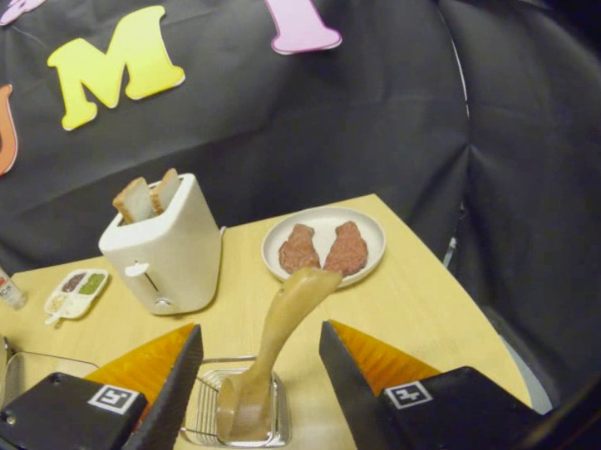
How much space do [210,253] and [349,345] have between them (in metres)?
0.341

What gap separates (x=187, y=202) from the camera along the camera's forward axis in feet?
1.204

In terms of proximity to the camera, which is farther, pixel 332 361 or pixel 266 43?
pixel 266 43

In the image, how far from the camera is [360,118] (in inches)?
24.01

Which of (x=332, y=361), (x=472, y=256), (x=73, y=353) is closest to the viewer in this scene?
(x=332, y=361)

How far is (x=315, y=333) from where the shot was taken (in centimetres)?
31.1

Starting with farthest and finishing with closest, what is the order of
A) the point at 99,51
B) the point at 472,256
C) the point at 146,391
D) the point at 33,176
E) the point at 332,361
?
the point at 472,256, the point at 33,176, the point at 99,51, the point at 332,361, the point at 146,391

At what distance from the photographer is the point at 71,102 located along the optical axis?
41.9 cm

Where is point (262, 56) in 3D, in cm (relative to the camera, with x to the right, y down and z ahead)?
(-6.7, -43.3, 49.1)

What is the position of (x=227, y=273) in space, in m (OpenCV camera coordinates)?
(-0.123, 0.095, 0.438)

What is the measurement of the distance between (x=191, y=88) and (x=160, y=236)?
428 millimetres

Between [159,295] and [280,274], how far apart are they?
0.182 m

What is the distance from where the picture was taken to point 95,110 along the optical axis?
1.489 feet

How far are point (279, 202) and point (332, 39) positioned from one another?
497 millimetres

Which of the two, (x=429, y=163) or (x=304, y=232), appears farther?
(x=429, y=163)

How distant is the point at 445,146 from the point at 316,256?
586mm

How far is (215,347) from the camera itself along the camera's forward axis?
306 millimetres

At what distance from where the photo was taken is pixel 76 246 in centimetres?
59.0

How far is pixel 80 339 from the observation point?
12.12 inches

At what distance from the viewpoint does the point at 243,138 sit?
58.0 centimetres

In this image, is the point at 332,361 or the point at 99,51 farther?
the point at 99,51

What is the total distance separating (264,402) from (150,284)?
247 millimetres

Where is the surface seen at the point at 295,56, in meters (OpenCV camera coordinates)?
(0.009, -0.441, 0.503)
